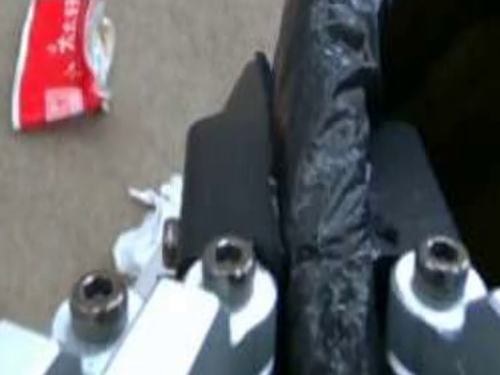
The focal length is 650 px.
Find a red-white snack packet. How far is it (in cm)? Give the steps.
Location: (61, 57)
Edge pixels: (17, 58), (109, 68)
Apparent size = sqrt((109 - 17)^2 + (68 - 58)^2) = 93 px
Actual size ≈ 9.5 cm
Depth = focal length * actual size / apparent size = 650 * 9.5 / 93 = 66.4 cm
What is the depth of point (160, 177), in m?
0.685
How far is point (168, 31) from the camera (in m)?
0.816
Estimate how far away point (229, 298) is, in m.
0.090
